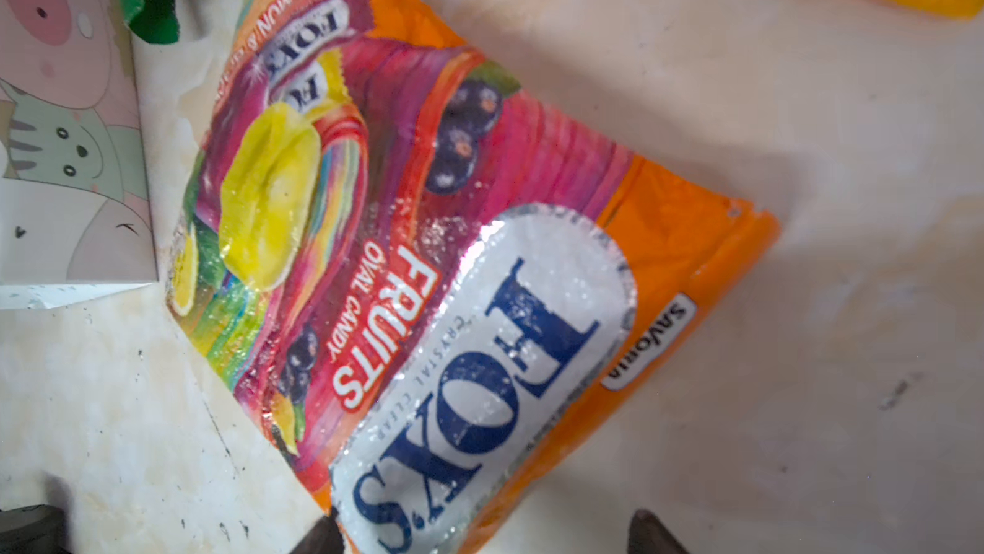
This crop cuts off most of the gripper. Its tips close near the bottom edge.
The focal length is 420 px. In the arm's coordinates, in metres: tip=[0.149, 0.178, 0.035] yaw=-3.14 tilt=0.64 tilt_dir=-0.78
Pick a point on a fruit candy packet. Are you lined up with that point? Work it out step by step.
Fruit candy packet: pixel (444, 272)
Spot straight below the gripper: (478, 536)
Gap right in the picture ≈ 0.000 m
Gap up in the picture ≈ 0.055 m
Picture right, in the arm's axes = (cos(yaw), sin(yaw)) = (cos(-3.14), sin(-3.14)) = (-1.000, -0.002)
Picture up, in the arm's axes = (-sin(yaw), cos(yaw)) = (0.002, -1.000)
Move = gap right × picture right + gap up × picture up = 0.000 × (-1.000, -0.002) + 0.055 × (0.002, -1.000) = (0.000, -0.055) m
Target = tip + move = (0.149, 0.178) + (0.000, -0.055) = (0.149, 0.123) m
Distance to move = √(0.000² + (-0.055)²) = 0.055 m
Lined up (within 0.02 m)? 0.055 ≥ 0.02, so no
